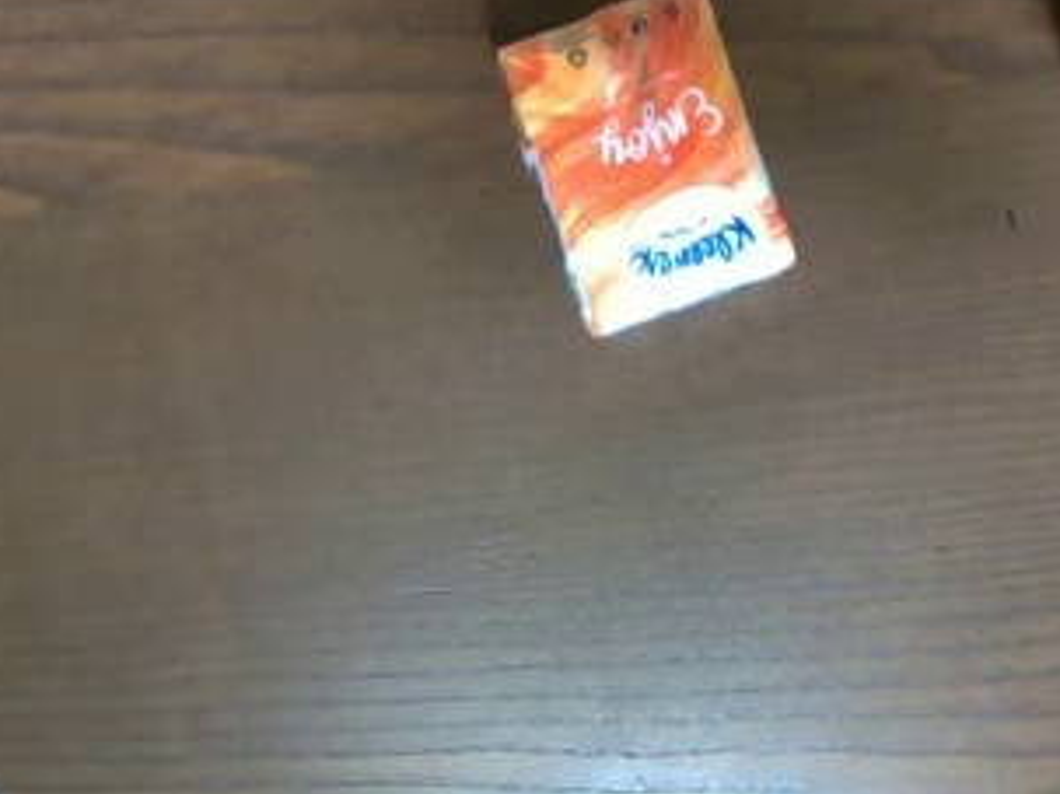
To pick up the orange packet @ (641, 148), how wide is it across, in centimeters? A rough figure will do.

5 cm

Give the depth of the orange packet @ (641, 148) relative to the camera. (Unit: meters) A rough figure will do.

0.27 m

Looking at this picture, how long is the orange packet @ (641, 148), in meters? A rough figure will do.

0.07 m

